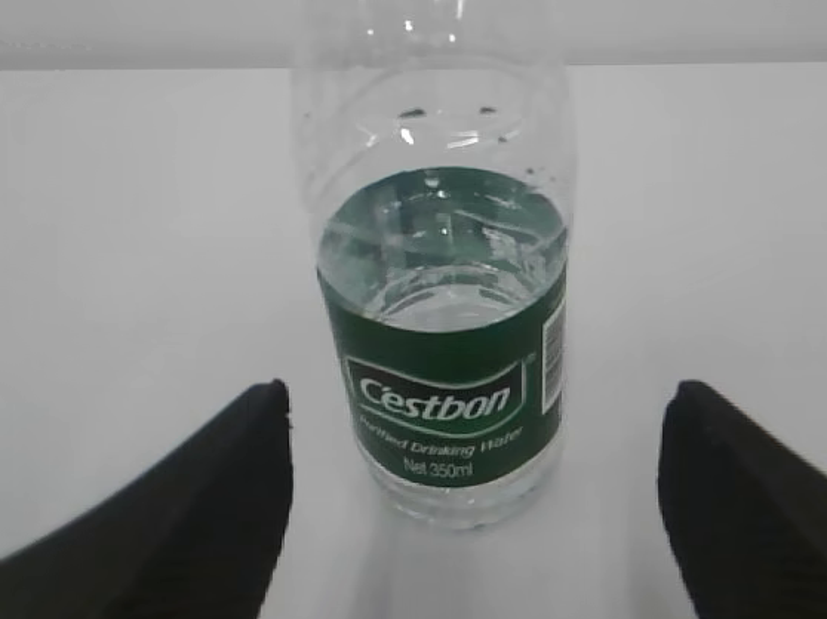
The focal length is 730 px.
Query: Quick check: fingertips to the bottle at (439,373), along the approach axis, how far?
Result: 1.2 in.
